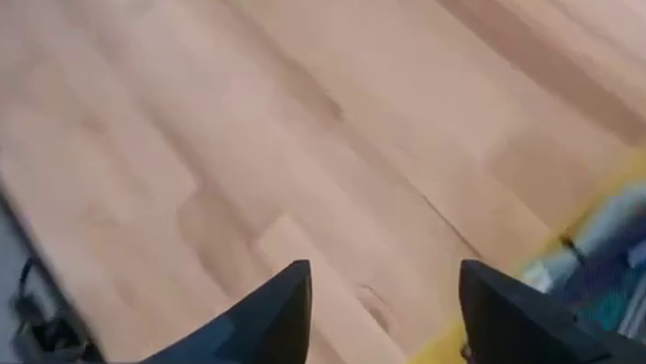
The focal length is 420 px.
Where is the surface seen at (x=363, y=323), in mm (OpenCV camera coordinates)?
(31, 109, 318)

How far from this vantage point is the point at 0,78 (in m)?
0.517

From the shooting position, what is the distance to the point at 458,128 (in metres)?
0.308

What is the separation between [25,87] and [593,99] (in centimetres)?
56.8

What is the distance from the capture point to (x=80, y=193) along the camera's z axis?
44.8 centimetres

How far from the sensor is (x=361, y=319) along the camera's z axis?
319mm

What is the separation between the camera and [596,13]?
282 mm

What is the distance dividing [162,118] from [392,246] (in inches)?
10.05

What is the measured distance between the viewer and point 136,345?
15.71 inches

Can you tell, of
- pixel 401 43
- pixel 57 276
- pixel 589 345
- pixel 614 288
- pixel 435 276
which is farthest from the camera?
pixel 57 276

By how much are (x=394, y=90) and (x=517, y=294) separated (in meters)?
0.270

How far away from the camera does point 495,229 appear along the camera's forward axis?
0.951 feet

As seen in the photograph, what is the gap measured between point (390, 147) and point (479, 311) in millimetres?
245

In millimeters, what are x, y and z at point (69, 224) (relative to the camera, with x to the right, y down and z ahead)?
(-263, 45, 450)

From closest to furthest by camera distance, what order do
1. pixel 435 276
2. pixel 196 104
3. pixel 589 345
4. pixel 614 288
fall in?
pixel 589 345 → pixel 614 288 → pixel 435 276 → pixel 196 104

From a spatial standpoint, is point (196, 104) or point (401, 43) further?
point (196, 104)

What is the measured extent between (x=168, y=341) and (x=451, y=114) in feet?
1.039

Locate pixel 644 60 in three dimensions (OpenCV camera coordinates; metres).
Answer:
(0.214, -0.081, 0.267)

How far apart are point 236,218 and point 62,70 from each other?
0.911 ft

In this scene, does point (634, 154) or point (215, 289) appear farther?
point (215, 289)

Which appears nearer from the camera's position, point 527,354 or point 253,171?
point 527,354

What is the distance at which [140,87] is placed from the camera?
1.420ft

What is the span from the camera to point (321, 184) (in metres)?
0.345
